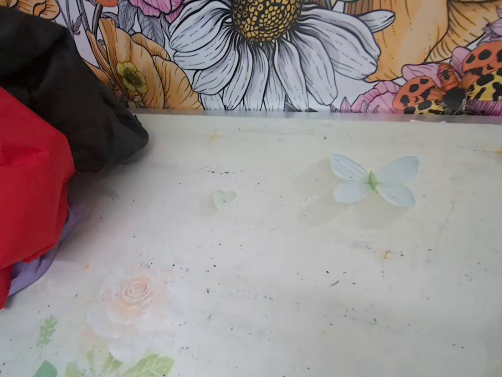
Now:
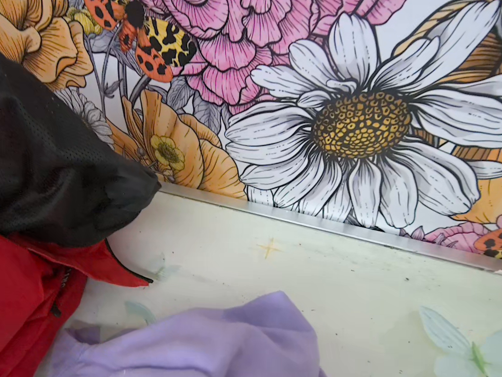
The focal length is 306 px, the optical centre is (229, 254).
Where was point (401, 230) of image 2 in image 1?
[331, 107]
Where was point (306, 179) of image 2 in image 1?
[242, 73]
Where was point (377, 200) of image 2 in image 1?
[302, 79]
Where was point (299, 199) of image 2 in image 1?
[243, 97]
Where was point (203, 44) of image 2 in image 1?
out of view
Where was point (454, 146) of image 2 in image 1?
[344, 3]
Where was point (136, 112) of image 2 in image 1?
[100, 43]
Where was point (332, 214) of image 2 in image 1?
[272, 104]
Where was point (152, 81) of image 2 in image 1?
[104, 8]
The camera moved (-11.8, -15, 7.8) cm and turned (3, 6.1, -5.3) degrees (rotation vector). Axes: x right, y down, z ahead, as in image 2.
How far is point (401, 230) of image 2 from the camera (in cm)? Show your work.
Same point in image 1: (331, 107)
Lens distortion: small, but non-square pixels can throw off triangulation
Depth by eye ≈ 43.7 cm
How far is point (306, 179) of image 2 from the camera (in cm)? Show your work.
Same point in image 1: (242, 73)
Lens distortion: small, but non-square pixels can throw off triangulation
Depth by eye ≈ 43.4 cm
